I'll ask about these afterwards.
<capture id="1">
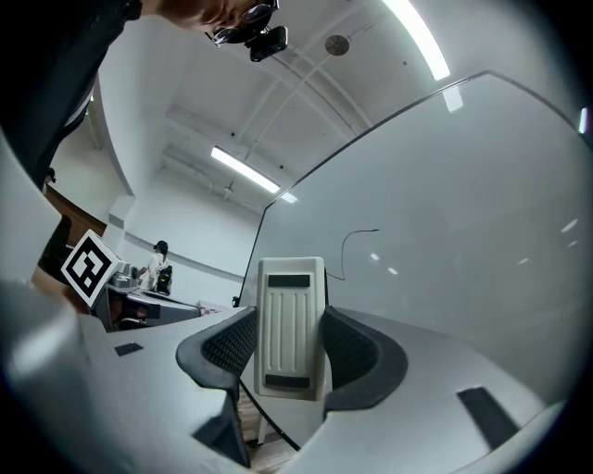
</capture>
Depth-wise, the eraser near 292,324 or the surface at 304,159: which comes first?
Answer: eraser near 292,324
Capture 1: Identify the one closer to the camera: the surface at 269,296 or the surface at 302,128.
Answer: surface at 269,296
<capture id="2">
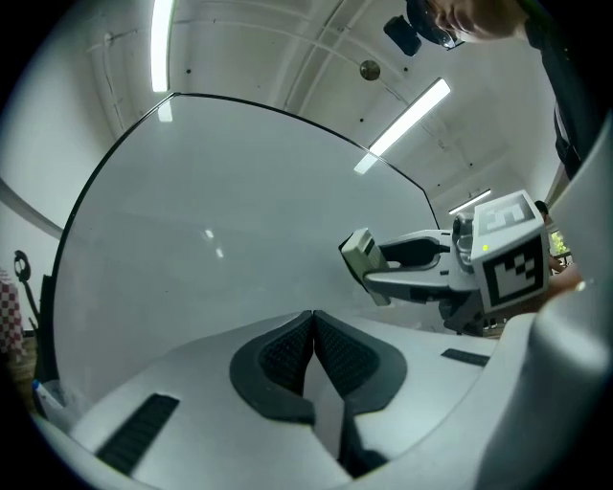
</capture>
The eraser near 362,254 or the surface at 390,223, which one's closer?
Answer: eraser near 362,254
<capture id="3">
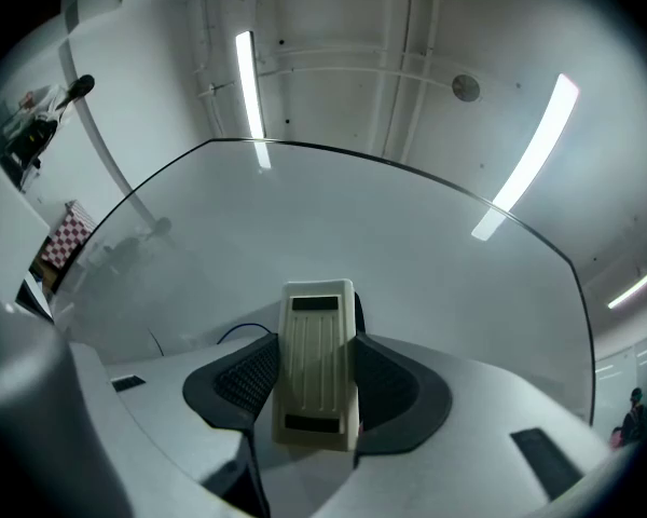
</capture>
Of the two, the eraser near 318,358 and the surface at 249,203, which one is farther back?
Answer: surface at 249,203
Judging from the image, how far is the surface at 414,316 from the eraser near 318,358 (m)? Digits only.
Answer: 0.092
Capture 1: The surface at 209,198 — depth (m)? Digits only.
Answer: 2.843
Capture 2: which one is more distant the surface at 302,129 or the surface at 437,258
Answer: surface at 302,129
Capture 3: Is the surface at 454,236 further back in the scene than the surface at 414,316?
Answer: yes
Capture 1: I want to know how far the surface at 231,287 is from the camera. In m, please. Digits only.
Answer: 2.744
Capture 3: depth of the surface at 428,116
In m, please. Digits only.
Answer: 1.159
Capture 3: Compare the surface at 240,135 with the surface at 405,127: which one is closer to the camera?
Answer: surface at 405,127
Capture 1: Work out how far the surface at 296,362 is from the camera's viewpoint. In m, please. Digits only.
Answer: 0.087
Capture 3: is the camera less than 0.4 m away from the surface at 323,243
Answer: yes
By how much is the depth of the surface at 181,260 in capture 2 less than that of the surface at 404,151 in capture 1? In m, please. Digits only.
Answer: 0.093
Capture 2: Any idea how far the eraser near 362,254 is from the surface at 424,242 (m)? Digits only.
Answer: 0.086
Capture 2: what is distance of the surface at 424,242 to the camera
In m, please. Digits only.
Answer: 0.155
